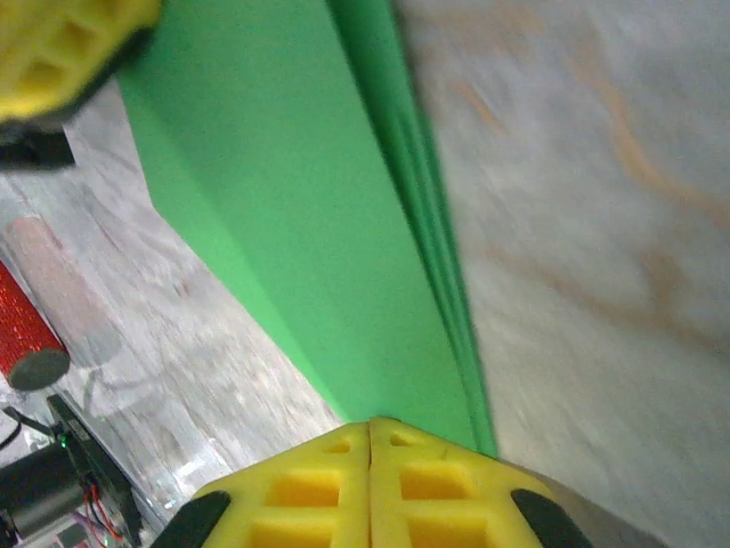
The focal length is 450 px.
Is the red glittery bar @ (x=26, y=333) on the left or right of the gripper as seen in the photo?
left
In the direction the gripper is pointing, how far off is the red glittery bar @ (x=26, y=333)? [mm]
about 206 mm
